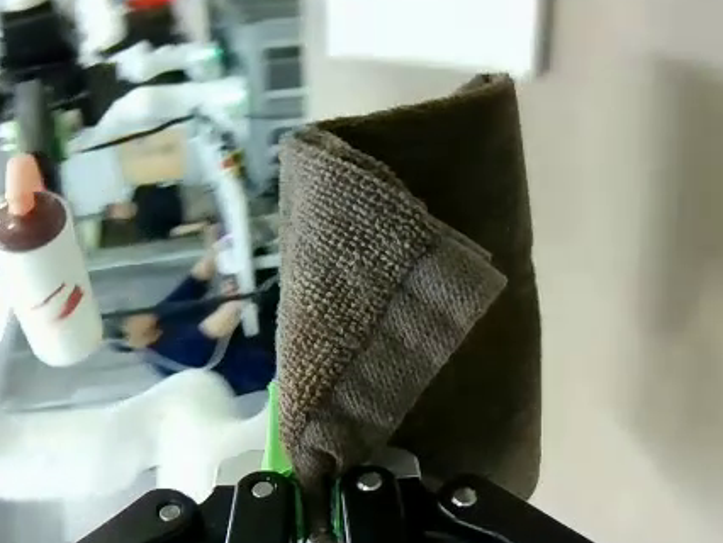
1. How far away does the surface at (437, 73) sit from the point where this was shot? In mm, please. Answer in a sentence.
The surface at (437, 73) is at a depth of 413 millimetres.
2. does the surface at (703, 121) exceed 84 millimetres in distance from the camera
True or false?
True
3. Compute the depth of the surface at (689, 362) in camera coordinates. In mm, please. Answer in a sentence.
The z-distance from the camera to the surface at (689, 362) is 235 millimetres.
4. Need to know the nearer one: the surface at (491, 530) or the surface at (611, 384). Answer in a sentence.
Comparing the surface at (491, 530) and the surface at (611, 384), the smaller distance from the camera belongs to the surface at (491, 530).
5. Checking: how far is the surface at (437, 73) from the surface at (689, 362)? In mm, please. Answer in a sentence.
The direct distance between the surface at (437, 73) and the surface at (689, 362) works out to 263 millimetres.
